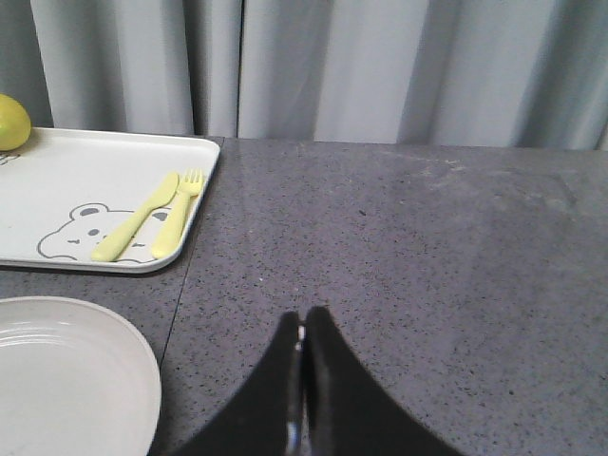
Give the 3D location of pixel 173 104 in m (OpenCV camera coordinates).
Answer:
(-0.172, -0.151, 0.633)

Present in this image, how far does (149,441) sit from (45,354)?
0.121 m

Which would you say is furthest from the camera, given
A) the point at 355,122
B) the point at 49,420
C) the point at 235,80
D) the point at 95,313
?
the point at 355,122

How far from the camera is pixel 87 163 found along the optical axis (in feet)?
1.814

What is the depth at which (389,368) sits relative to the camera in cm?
33.2

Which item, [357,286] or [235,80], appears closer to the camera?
[357,286]

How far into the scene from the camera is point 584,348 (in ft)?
1.181

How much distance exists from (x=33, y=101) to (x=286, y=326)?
681mm

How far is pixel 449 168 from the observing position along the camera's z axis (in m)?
0.616

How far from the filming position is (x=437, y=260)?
44.2 cm

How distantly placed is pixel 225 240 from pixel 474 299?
0.753 feet

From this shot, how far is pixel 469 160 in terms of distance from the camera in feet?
2.111

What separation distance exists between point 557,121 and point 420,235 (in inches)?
14.45

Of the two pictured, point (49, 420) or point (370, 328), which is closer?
point (49, 420)

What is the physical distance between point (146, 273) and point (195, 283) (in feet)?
0.145

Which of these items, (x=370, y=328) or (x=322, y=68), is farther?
(x=322, y=68)

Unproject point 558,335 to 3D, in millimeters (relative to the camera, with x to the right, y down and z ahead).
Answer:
(201, 93, 369)

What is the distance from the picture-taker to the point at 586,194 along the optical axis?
0.576m

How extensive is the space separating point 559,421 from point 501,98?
470 mm

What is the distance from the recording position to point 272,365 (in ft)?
0.283

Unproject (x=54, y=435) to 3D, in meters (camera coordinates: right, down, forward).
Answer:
(-0.144, 0.128, 0.276)

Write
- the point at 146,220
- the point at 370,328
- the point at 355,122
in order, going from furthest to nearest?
the point at 355,122
the point at 146,220
the point at 370,328

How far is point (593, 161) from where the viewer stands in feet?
2.184
